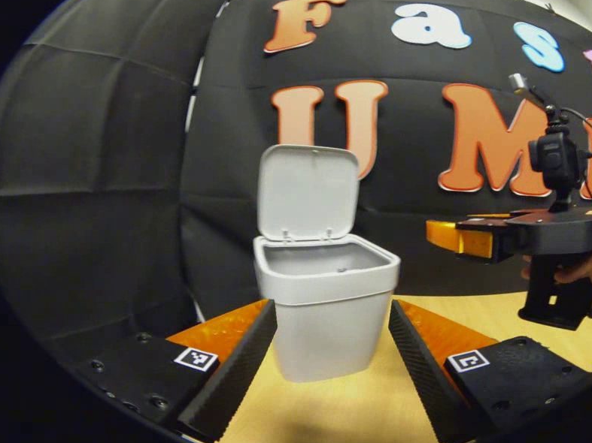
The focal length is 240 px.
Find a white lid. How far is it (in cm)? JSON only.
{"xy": [308, 188], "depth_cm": 49.8}
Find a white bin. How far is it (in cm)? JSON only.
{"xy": [314, 276], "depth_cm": 31.2}
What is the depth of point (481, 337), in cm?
7.8
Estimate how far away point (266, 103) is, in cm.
72.8
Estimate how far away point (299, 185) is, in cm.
49.0
